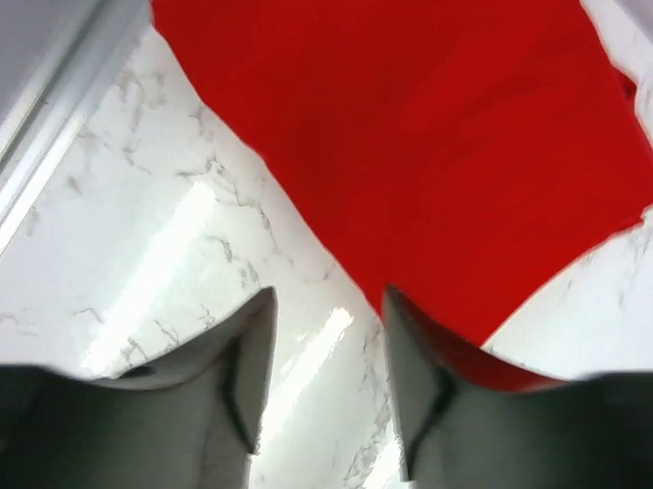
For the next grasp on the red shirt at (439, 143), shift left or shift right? right
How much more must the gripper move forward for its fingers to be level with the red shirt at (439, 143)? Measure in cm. about 12.4 cm
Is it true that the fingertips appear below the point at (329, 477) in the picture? no
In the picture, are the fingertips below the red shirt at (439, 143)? yes
